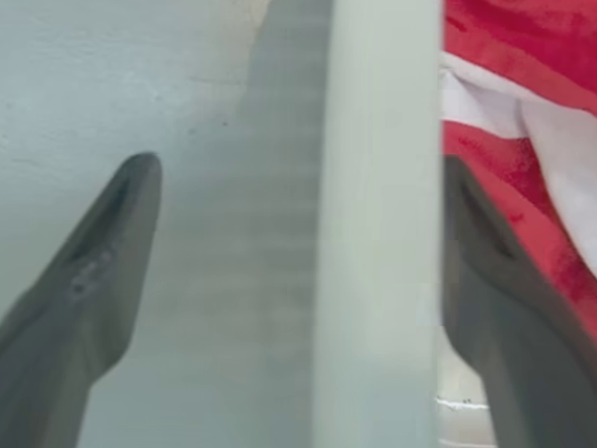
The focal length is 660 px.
**Question:** From where this photo was taken, how far away is the point at [557, 223]? Answer in m.
**Answer:** 0.170 m.

**Question:** Could you estimate how far the point at [577, 44] is from the camera? Answer in m.
**Answer:** 0.164 m.

**Question:** Which of these two is further from the camera: the point at [160, 333], the point at [510, 105]?
**Answer:** The point at [160, 333].

**Question:** Is the point at [195, 403] less than 0.3 m out from the lens?
**Answer:** Yes.

**Question:** distance camera the point at [302, 209]
Answer in m.
**Answer:** 0.216 m.

**Question:** Looking at this photo, what's the depth of the point at [246, 201]? Answer in m.
**Answer:** 0.216 m.

